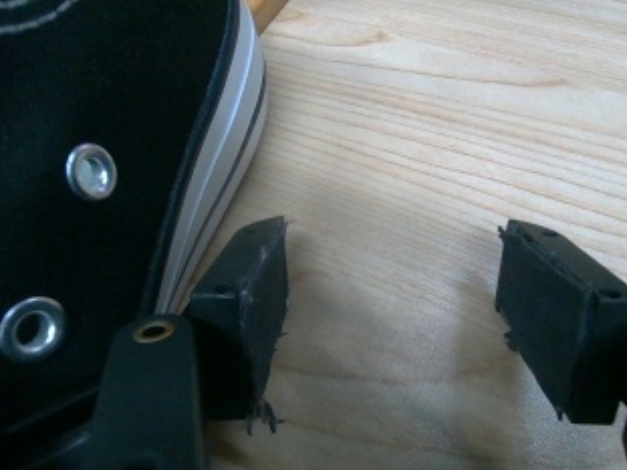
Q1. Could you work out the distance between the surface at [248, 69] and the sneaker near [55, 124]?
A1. Approximately 4.9 centimetres

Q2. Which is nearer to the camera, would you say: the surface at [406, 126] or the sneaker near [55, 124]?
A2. The sneaker near [55, 124]

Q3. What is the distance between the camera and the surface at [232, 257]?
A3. Approximately 7.9 centimetres

